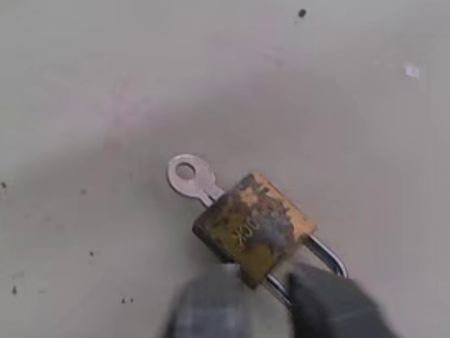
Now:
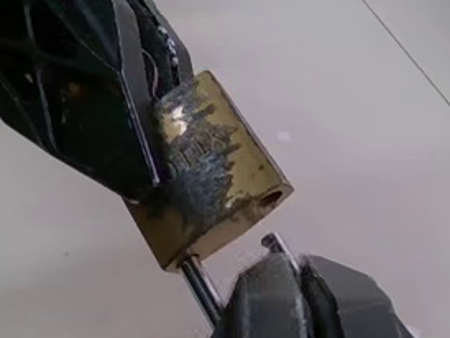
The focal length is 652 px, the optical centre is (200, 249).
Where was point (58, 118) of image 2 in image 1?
moved
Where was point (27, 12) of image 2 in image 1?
moved
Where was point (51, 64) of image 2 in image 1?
moved
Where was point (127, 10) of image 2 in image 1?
moved
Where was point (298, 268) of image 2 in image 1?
on the gripper
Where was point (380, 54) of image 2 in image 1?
out of view
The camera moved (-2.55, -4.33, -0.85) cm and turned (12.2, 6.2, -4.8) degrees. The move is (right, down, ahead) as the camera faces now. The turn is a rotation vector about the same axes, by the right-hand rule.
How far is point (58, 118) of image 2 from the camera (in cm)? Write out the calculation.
Same point in image 1: it moved, so can't triangulate
Depth ≈ 10.4 cm
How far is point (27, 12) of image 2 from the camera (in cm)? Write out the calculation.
Same point in image 1: it moved, so can't triangulate
Depth ≈ 9.9 cm
